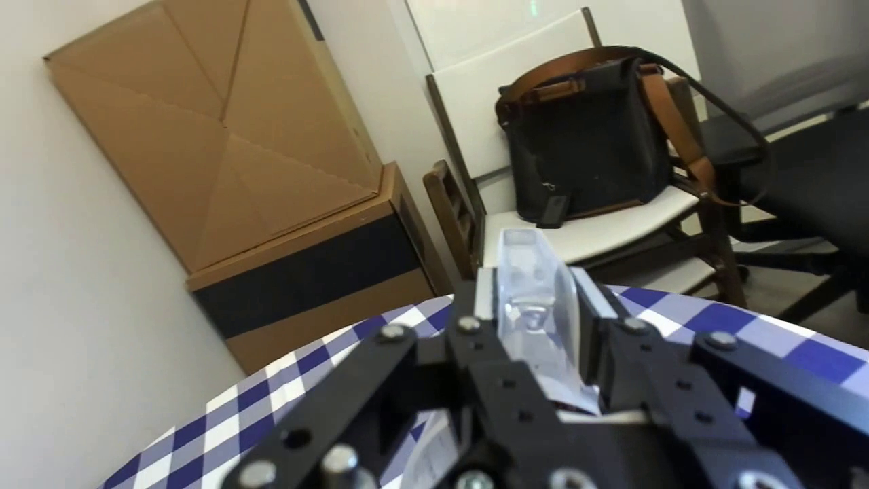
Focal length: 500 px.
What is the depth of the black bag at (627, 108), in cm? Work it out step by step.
Real size ≈ 34.1 cm
Edges: (618, 46), (643, 203)
Apparent size = √((643 − 618)² + (203 − 46)²) = 159 px
Depth = focal length × real size / apparent size = 500 × 34.1 / 159 = 107.2 cm
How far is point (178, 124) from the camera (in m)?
1.034
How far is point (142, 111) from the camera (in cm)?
101.8
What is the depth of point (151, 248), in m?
1.102
